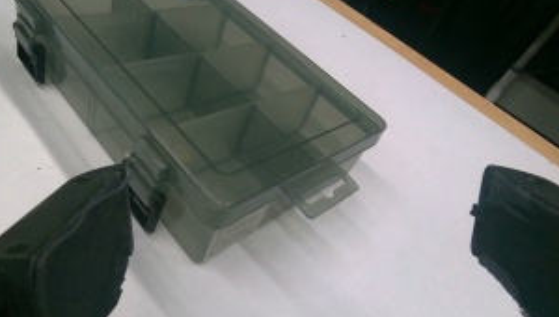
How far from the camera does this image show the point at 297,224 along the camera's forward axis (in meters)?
0.226

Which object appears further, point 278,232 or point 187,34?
point 187,34

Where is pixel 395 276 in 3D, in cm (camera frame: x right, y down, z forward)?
(6.4, 6.5, 22.4)

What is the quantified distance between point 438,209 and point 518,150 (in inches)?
6.52

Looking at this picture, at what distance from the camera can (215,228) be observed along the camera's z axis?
161mm

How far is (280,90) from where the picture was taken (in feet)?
0.931

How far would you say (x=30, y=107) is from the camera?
21.7 centimetres

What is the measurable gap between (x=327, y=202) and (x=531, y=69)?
1678 millimetres

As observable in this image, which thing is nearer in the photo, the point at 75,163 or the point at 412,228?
the point at 75,163

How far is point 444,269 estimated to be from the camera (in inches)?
9.51

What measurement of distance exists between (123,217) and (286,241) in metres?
0.142

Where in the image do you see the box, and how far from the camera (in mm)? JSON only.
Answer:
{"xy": [190, 92], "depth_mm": 251}

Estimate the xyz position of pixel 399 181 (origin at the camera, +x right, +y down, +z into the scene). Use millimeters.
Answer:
(85, 16, 288)

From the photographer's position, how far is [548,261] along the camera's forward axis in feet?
0.244

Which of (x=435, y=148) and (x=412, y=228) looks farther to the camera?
(x=435, y=148)

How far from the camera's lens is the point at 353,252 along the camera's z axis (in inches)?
8.90

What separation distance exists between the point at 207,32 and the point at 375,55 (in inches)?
8.09

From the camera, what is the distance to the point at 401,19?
2.008 meters
